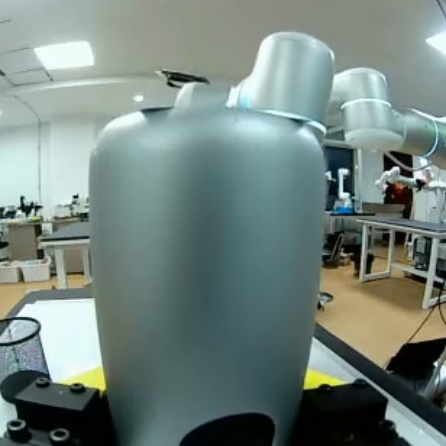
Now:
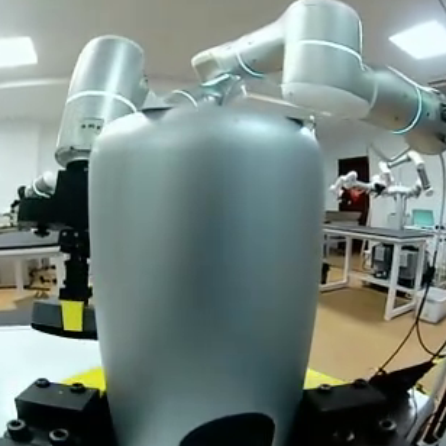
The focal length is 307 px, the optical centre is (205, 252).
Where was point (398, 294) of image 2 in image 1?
[436, 285]
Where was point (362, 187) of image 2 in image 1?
[405, 182]
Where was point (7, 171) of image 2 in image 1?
[65, 164]
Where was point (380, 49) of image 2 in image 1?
[418, 50]
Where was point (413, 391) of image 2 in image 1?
[438, 363]
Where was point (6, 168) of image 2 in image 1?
[63, 161]
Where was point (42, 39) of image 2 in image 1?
[100, 44]
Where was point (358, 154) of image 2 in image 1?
[402, 147]
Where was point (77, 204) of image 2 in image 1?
hidden
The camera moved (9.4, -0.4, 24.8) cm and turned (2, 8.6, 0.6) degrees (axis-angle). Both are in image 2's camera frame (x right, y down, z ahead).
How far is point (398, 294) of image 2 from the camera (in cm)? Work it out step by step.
Same point in image 1: (436, 285)
Lens distortion: too large to triangulate
Estimated depth ≈ 297.0 cm
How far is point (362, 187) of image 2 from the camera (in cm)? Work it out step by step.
Same point in image 1: (405, 182)
Lens distortion: too large to triangulate
Estimated depth ≈ 322.7 cm
